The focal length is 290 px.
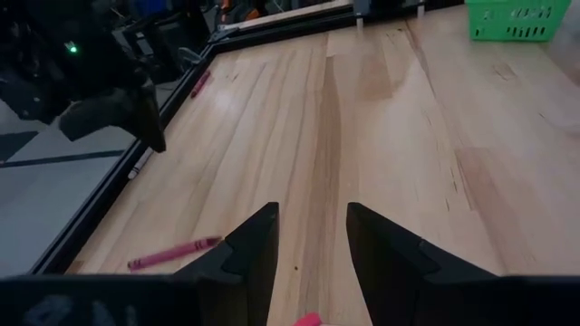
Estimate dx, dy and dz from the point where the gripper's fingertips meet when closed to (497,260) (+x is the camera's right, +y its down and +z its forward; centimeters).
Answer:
(13.4, 4.7, 9.4)

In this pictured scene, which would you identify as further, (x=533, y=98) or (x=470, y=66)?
(x=470, y=66)

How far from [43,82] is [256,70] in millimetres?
327

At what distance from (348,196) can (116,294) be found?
9.97 inches

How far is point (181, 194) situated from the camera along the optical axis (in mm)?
337

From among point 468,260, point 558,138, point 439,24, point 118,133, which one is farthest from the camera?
point 118,133

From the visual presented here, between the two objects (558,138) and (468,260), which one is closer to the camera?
(468,260)

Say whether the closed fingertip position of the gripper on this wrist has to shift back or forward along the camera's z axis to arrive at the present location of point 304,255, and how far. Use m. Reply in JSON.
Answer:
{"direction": "forward", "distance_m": 0.134}

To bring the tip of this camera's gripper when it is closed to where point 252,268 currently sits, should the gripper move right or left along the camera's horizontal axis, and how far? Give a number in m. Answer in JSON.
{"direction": "left", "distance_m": 0.018}

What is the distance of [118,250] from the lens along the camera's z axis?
299 millimetres

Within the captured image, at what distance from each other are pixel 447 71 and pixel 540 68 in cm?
9.7

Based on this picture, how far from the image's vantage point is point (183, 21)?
103.22 inches

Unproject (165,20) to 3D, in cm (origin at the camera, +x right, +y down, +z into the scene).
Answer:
(-113.3, -130.2, 260.5)

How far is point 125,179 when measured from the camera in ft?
1.243

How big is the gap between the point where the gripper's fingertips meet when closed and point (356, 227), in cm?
1.9

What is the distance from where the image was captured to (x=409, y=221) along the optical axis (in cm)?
24.1

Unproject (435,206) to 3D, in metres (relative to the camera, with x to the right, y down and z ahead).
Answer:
(0.121, 0.034, 0.246)

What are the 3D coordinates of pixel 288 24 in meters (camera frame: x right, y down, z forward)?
(-0.007, -0.300, 0.622)

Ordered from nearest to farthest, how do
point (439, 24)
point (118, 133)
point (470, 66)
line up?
point (470, 66) < point (439, 24) < point (118, 133)

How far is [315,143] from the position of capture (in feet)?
1.123

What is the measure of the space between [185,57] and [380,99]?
0.415m

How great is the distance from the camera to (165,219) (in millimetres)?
315

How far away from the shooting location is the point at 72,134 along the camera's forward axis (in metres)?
0.252

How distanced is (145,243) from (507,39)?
1.698 ft

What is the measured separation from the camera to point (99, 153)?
221.9 centimetres

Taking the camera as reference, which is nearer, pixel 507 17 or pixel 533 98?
pixel 533 98

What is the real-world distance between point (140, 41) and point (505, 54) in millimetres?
3041
